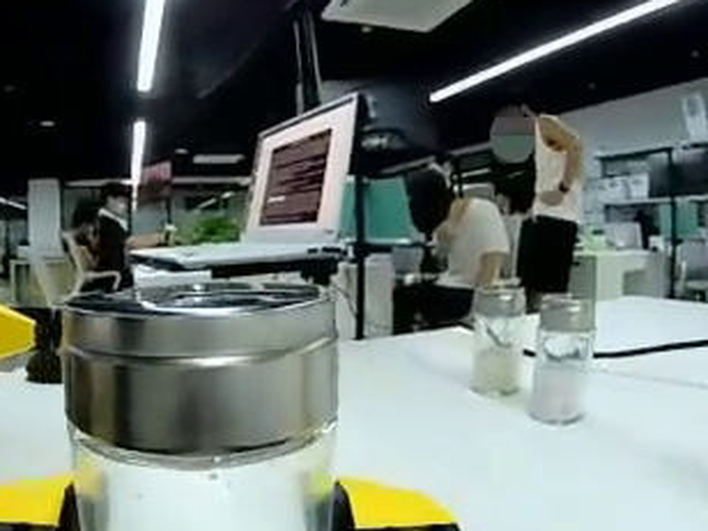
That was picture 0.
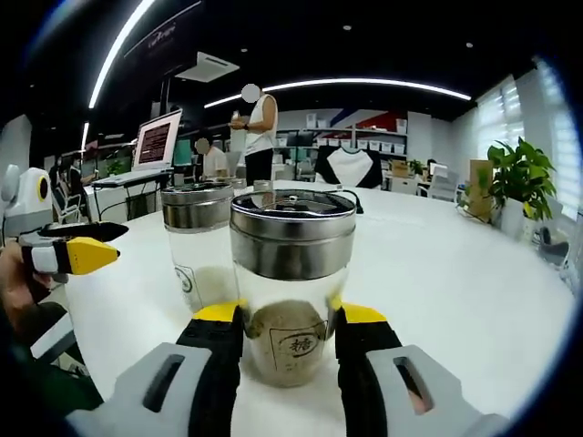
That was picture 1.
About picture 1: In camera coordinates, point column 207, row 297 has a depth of 5 inches.
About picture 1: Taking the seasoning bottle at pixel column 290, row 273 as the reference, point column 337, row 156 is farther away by 47 inches.
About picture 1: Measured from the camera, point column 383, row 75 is 101 inches away.
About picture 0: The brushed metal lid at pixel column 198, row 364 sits 3 inches from the camera.
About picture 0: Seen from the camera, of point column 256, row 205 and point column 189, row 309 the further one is point column 256, row 205.
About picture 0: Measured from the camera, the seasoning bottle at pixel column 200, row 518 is 3 inches away.
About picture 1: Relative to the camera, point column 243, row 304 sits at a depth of 3 inches.
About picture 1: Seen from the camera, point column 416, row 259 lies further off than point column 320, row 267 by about 8 inches.
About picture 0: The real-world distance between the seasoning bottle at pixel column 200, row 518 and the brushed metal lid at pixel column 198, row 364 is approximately 1 inch.
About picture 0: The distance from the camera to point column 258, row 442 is 3 inches.
